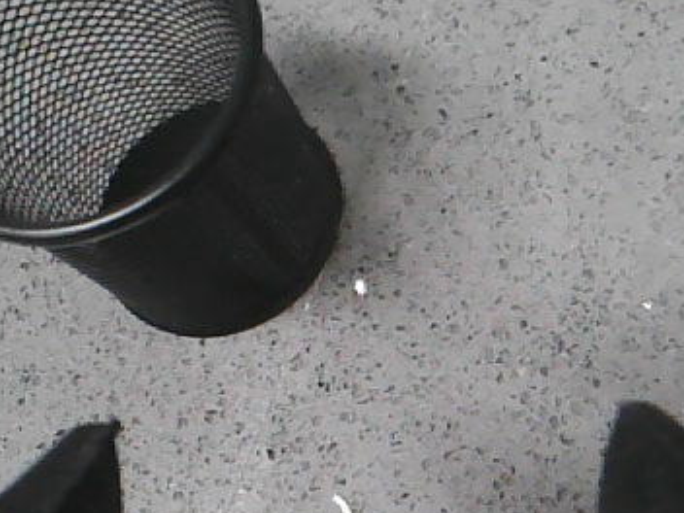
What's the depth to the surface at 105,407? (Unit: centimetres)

About 29.6 centimetres.

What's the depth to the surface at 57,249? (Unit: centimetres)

About 23.1 centimetres.

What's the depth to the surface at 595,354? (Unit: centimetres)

About 26.8 centimetres.

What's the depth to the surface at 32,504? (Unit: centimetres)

About 9.3 centimetres.

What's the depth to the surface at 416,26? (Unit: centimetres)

About 32.0 centimetres.

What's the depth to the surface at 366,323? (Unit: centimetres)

About 28.7 centimetres.

